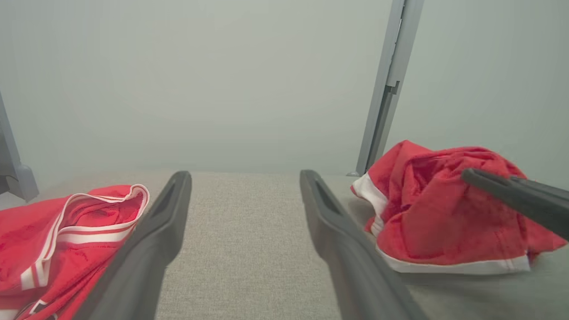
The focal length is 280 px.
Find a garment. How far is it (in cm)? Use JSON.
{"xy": [446, 229], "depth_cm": 23.5}
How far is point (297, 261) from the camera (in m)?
0.28
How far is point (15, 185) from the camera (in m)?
1.00
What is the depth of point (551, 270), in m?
0.28
